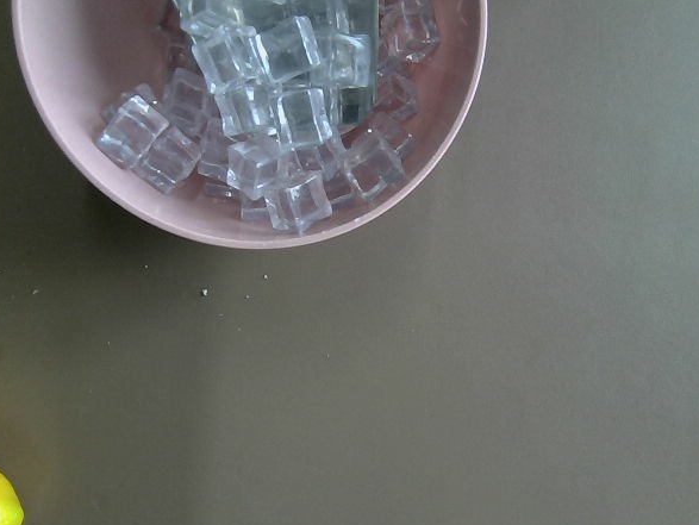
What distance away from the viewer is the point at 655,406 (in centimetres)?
35.6

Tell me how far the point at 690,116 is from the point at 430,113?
0.191 metres

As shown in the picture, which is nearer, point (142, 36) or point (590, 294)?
point (142, 36)

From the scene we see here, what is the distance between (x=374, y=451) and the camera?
1.130ft

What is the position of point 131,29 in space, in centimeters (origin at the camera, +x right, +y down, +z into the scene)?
(-11.6, -12.4, 29.2)

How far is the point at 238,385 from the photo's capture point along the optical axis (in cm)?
33.7

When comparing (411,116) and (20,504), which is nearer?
(411,116)

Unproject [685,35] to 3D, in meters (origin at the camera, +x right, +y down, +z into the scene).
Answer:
(0.213, -0.144, 0.347)

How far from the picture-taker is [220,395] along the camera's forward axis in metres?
0.336

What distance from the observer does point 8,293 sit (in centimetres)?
32.4

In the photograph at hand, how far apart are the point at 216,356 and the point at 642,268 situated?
10.79 inches

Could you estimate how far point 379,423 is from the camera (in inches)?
13.54

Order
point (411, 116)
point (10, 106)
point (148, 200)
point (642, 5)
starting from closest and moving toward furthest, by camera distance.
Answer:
1. point (148, 200)
2. point (411, 116)
3. point (10, 106)
4. point (642, 5)

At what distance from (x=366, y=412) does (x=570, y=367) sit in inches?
5.27

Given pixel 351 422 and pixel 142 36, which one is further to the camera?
pixel 351 422

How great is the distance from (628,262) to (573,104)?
10.6cm

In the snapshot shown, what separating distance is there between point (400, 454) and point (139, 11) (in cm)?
29.7

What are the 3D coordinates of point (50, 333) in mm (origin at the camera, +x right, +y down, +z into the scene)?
(-177, 42, 327)

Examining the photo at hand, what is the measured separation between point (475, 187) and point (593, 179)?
7.6 centimetres

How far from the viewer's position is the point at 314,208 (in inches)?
10.24

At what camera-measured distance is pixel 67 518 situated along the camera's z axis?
33.2 centimetres

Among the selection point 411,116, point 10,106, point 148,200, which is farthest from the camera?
point 10,106

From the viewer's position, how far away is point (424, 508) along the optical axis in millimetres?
348
